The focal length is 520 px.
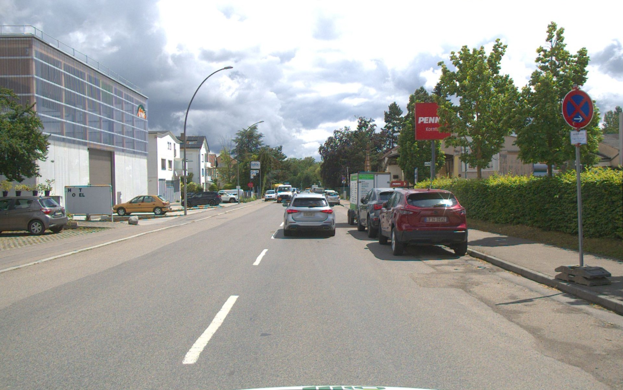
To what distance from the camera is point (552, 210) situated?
578 inches

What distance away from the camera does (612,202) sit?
12.0 m

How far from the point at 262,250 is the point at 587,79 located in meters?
10.6

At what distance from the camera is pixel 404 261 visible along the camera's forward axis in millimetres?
12123

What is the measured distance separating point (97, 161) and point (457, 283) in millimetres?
44692

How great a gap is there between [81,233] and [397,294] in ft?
58.0

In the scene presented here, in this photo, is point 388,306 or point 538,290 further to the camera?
point 538,290

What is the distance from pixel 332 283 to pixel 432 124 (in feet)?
73.6

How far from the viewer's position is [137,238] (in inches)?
777

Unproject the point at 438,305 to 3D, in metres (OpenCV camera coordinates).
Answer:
(1.71, 1.51, 7.35)

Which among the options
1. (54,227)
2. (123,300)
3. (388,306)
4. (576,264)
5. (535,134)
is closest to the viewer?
(388,306)

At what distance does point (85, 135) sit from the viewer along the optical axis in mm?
44923

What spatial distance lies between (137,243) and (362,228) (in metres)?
8.43

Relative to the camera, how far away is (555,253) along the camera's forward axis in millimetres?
11626

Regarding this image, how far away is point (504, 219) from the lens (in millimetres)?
18771

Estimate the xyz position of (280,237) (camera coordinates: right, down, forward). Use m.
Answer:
(-1.23, 1.49, 18.08)

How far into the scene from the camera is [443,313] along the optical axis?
6988 millimetres

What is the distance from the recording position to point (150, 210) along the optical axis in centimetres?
3772

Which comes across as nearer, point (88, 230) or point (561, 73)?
point (561, 73)

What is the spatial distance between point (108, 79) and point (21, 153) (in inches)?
1152

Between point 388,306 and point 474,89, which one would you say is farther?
point 474,89

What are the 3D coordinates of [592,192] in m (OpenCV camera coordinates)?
(6.69, 0.01, 12.70)

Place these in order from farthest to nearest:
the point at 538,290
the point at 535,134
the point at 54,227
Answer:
the point at 54,227, the point at 535,134, the point at 538,290
